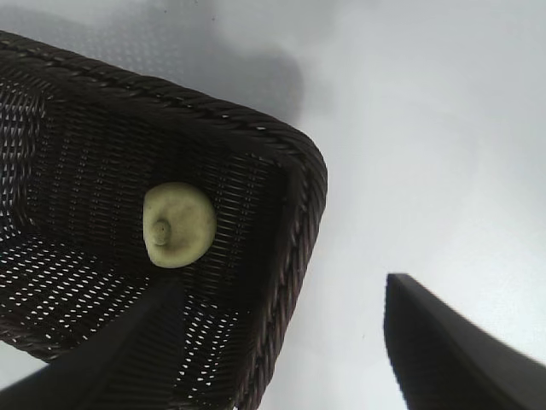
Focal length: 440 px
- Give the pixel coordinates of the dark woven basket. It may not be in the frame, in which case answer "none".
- [299, 213]
